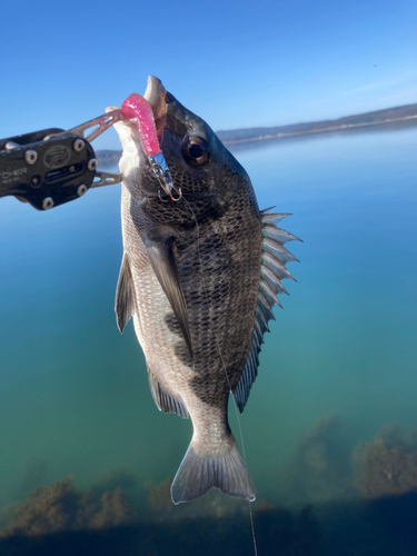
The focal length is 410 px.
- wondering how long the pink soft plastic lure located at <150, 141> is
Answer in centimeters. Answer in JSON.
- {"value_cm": 6.5}
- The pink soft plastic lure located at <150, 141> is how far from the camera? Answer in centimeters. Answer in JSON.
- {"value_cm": 23.5}
